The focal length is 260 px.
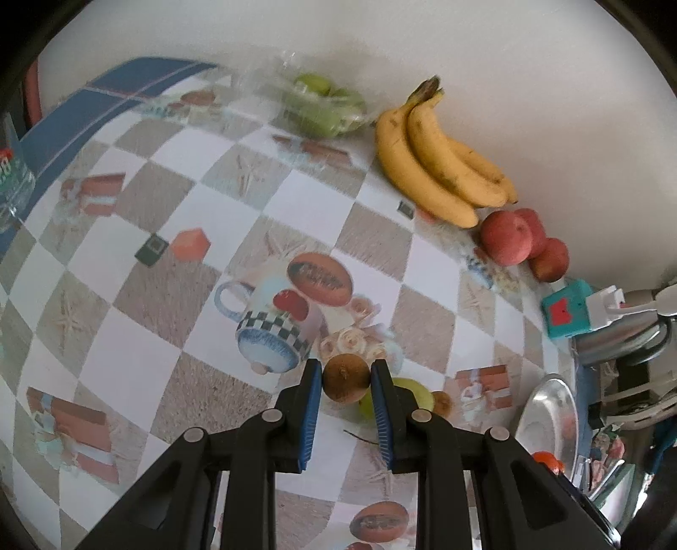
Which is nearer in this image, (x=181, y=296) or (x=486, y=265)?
(x=181, y=296)

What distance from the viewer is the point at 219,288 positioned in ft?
0.544

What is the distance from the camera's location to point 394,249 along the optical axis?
0.233m

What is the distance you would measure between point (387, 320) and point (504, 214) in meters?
0.219

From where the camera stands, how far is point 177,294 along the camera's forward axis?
152mm

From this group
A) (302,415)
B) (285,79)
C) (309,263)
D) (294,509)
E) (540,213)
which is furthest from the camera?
(540,213)

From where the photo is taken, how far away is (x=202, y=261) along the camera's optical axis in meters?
0.167

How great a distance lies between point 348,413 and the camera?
0.169 metres

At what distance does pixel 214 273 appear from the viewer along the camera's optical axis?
0.167 meters

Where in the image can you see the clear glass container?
[13, 177]

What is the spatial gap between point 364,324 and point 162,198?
19.8cm

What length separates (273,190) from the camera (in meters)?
0.208

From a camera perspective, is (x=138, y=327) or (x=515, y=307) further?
(x=515, y=307)

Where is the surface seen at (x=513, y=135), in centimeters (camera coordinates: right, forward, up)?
(25.3, 26.7, 24.1)

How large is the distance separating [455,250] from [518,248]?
92 millimetres

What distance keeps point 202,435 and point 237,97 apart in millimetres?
365

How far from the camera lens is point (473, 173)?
9.57 inches

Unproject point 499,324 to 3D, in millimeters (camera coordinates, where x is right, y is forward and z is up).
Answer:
(182, 262, -30)
